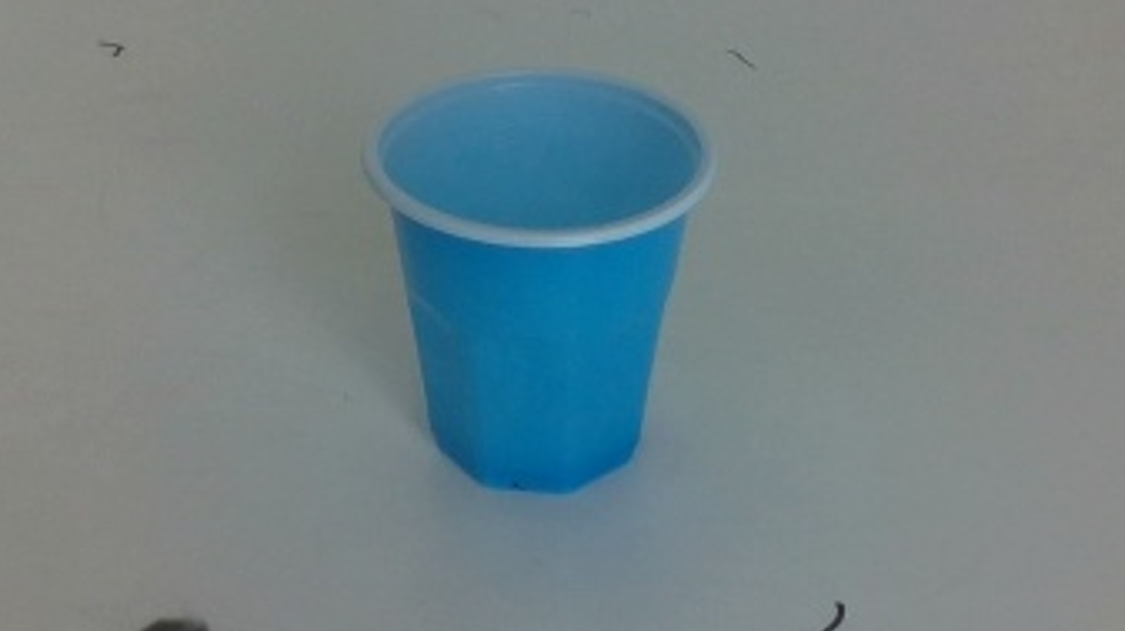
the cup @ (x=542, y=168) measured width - 58 millimetres
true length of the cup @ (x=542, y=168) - 91 millimetres
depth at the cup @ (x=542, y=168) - 346 millimetres
